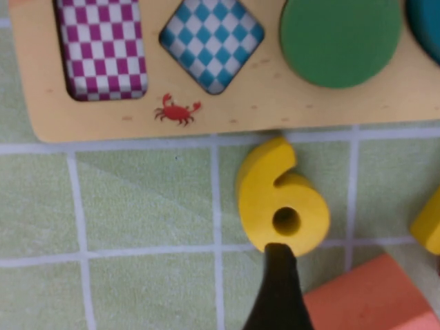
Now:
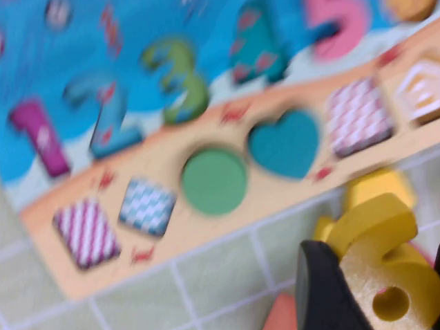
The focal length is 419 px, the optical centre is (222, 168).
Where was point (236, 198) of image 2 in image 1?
[368, 66]
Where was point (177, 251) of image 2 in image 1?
[232, 125]
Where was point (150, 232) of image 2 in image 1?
[202, 79]
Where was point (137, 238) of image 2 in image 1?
[178, 80]
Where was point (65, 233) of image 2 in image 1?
[69, 23]
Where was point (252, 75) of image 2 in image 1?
out of view
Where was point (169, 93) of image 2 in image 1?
out of view
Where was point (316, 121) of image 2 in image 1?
out of view
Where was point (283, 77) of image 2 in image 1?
out of view
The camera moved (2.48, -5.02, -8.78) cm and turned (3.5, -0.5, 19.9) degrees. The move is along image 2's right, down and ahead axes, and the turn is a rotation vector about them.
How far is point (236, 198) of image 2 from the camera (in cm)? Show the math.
Match in image 1: (368, 66)
Lens distortion: small
Corrected for the turn = (368, 66) rotated by (-3.5, 0.5, -19.9) degrees = (331, 49)
Parallax in y = 49 - 198 = -149 px
Pixels from centre = 49 - 168 = -119 px
Depth = (focal length · move down - pixels from centre · move ahead) / parallax = (419 · (-5.02) - (-119) · (-8.78)) / (-149) = (-2103.38 - 1044.82) / (-149) = -3148.2 / (-149) = 21.1 cm
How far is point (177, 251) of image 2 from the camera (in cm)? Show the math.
Match in image 1: (232, 125)
Lens distortion: small
Corrected for the turn = (232, 125) rotated by (-3.5, 0.5, -19.9) degrees = (225, 149)
Parallax in y = 149 - 251 = -102 px
Pixels from centre = 149 - 168 = -19 px
Depth = (focal length · move down - pixels from centre · move ahead) / parallax = (419 · (-5.02) - (-19) · (-8.78)) / (-102) = (-2103.38 - 166.82) / (-102) = -2270.2 / (-102) = 22.3 cm
